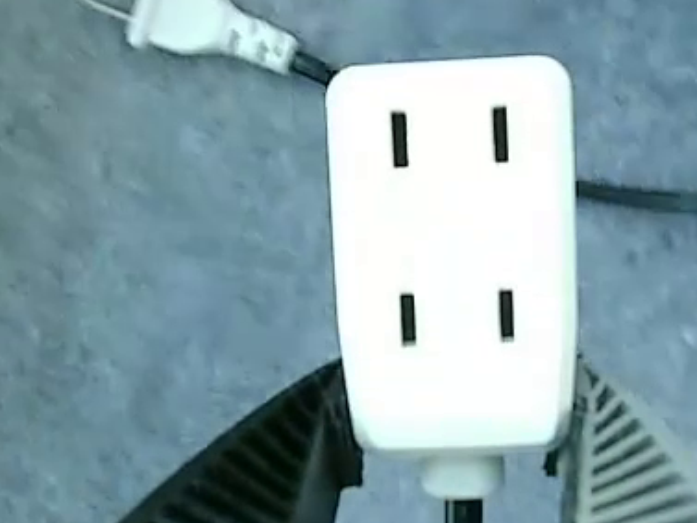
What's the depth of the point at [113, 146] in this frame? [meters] 0.232 meters
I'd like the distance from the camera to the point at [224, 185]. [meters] 0.229 meters
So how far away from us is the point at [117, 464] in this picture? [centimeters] 26.5 centimeters
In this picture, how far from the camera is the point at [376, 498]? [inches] 9.9 inches
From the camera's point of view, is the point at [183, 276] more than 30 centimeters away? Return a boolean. false
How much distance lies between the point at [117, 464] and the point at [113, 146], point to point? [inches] 3.9 inches
